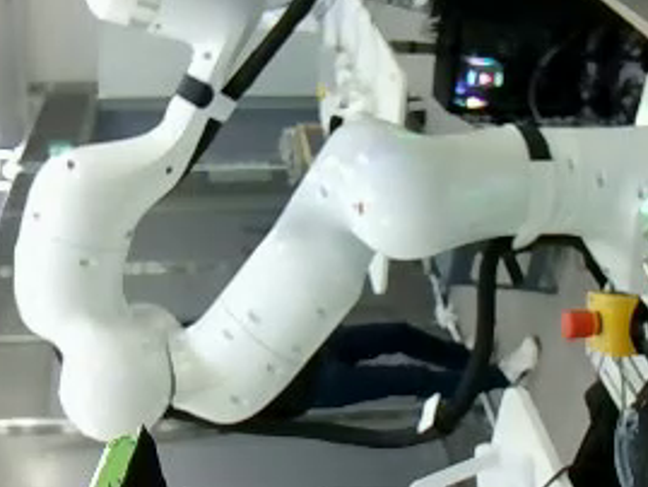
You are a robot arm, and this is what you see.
How far away does pixel <620, 280> sit from the point where this was shot? Round it. Answer in a sentence.

From the lens, pixel <620, 280> is about 0.95 m away.

Tell me the distance between the camera and pixel <521, 201>. Round it. Answer in a sentence.

The range from the camera to pixel <521, 201> is 0.87 m.

Looking at this photo, is pixel <90, 66> farther from the camera than pixel <516, 413>?

yep

I'm trying to tell which is farther from the camera, pixel <10, 466> or pixel <581, 483>. Answer in a sentence.

Between pixel <581, 483> and pixel <10, 466>, the one that lies farther from the camera is pixel <10, 466>.

Depth to pixel <258, 456>, please. Round it. Answer in a sentence.

The depth of pixel <258, 456> is 3.96 m.

Pixel <90, 66> is how far from pixel <521, 201>? Round it. Answer in a sentence.

The Euclidean distance from pixel <521, 201> to pixel <90, 66> measures 5.51 m.

